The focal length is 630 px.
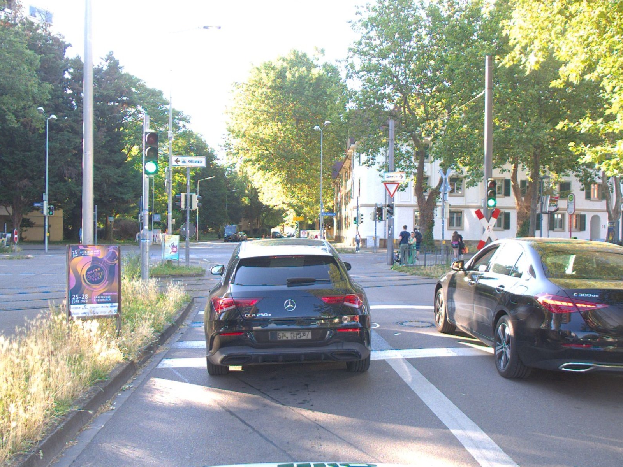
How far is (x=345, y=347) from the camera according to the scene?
5.93 meters

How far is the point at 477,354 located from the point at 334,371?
2.39 meters

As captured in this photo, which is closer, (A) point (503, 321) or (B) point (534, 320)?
(B) point (534, 320)

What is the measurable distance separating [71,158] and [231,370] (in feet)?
176

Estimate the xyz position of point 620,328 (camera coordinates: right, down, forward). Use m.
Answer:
(2.75, 0.81, 5.67)

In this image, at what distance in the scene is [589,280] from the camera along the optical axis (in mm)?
6009

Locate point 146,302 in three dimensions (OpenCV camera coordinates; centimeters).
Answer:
(-322, 128, 1217)

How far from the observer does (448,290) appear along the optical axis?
9.48 metres

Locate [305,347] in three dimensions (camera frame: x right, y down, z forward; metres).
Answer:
(-0.05, 1.01, 5.89)

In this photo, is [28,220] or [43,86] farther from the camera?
[28,220]

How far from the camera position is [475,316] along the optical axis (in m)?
7.91

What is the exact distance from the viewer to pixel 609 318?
224 inches

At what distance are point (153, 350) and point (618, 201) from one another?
169 feet

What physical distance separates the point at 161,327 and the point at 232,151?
58966 mm

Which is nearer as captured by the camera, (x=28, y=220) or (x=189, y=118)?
(x=28, y=220)

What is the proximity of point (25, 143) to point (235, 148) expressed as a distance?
21.6 meters

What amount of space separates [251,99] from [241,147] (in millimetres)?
5667

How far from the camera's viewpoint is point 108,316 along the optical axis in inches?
311

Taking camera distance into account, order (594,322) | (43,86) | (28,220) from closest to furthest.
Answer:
(594,322) < (43,86) < (28,220)

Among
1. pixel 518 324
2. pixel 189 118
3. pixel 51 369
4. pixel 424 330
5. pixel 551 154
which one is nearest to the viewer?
pixel 51 369

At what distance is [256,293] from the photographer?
19.5 ft

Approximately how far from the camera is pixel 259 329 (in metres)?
5.85

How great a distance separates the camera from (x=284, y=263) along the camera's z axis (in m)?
6.18
